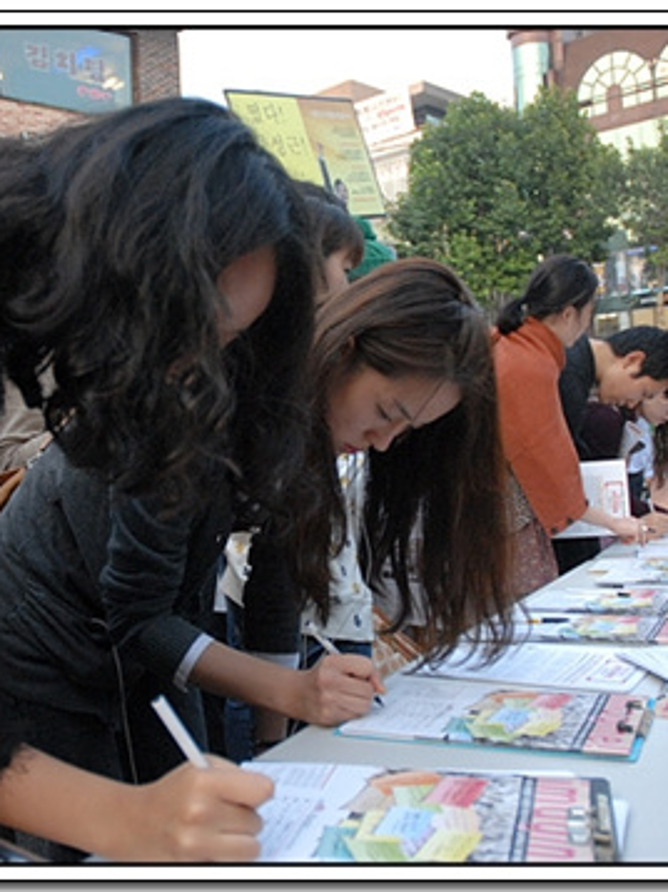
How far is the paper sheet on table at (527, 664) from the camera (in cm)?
136.9
